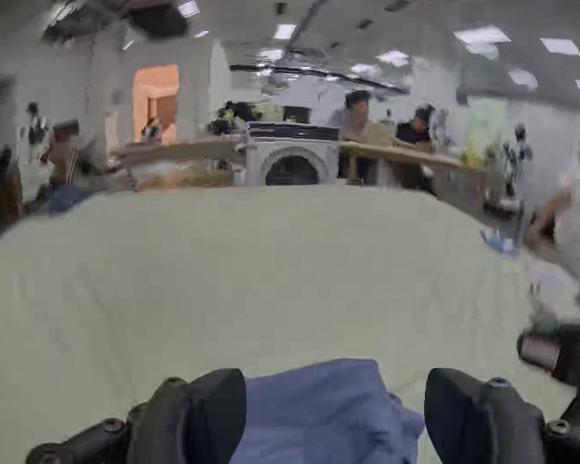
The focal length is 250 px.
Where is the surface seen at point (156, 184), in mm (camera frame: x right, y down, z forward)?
(-971, -357, 1674)

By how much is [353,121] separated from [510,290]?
2.102m

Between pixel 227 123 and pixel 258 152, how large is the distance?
1.468m

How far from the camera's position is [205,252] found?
535mm

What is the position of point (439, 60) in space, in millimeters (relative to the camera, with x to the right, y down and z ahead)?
(3630, -4691, 4840)

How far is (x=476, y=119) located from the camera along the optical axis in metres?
3.927

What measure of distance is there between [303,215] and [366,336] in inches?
20.25

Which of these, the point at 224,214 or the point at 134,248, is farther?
the point at 224,214

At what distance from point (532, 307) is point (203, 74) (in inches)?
262.73

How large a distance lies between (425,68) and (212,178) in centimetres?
637.4

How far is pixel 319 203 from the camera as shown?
3.089 ft

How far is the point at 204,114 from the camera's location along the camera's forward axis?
18.094 feet

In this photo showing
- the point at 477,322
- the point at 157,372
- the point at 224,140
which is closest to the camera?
the point at 157,372

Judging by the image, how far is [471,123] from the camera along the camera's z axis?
4.057 m

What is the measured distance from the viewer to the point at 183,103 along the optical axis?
5242 millimetres

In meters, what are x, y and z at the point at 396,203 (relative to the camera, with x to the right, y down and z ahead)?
(0.480, -0.139, 1.072)

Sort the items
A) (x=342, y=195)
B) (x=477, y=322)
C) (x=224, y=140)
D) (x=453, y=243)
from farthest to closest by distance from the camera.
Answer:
1. (x=224, y=140)
2. (x=342, y=195)
3. (x=453, y=243)
4. (x=477, y=322)

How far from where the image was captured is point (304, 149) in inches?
59.90

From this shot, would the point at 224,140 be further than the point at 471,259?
Yes

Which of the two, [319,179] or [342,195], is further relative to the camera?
[319,179]

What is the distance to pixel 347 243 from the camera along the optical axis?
631mm

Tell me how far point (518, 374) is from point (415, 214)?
0.791m

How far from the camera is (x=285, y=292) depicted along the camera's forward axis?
0.428 m
